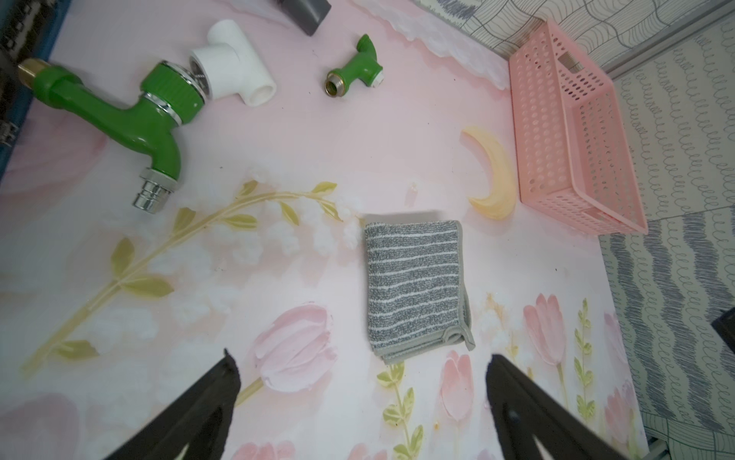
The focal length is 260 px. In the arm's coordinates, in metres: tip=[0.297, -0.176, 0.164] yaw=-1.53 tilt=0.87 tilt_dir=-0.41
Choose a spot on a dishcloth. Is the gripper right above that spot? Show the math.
Dishcloth: pixel (419, 318)
Where the gripper would land: (282, 333)
Offset right in the image ≈ 0.144 m
Offset up in the image ≈ 0.009 m
Image right, in the arm's axes = (cos(yaw), sin(yaw)) = (cos(-1.53), sin(-1.53)) = (0.041, -0.999)
Image up, in the arm's axes = (-sin(yaw), cos(yaw)) = (0.999, 0.041)
Move = offset right × image right + offset up × image up = 0.144 × (0.041, -0.999) + 0.009 × (0.999, 0.041) = (0.015, -0.143) m
New position = tip + move = (0.297, -0.176) + (0.015, -0.143) = (0.312, -0.319) m
Length of the move = √(0.015² + (-0.143)²) = 0.144 m
Lined up (within 0.02 m)? 0.144 ≥ 0.02, so no
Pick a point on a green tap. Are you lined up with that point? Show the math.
Green tap: pixel (363, 68)
Where the gripper would land: (282, 333)
Offset right in the image ≈ 0.068 m
Offset up in the image ≈ 0.282 m
Image right, in the arm's axes = (cos(yaw), sin(yaw)) = (cos(-1.53), sin(-1.53)) = (0.041, -0.999)
Image up, in the arm's axes = (-sin(yaw), cos(yaw)) = (0.999, 0.041)
Move = offset right × image right + offset up × image up = 0.068 × (0.041, -0.999) + 0.282 × (0.999, 0.041) = (0.285, -0.056) m
New position = tip + move = (0.297, -0.176) + (0.285, -0.056) = (0.582, -0.232) m
Length of the move = √(0.285² + (-0.056)²) = 0.290 m
Lined up (within 0.02 m)? 0.290 ≥ 0.02, so no
